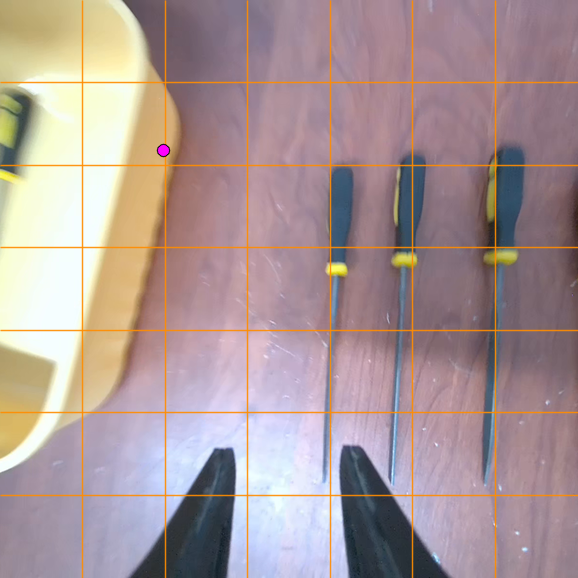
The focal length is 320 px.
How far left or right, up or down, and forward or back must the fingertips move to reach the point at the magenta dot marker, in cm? left by 8.3, up by 6.7 and forward by 15.7
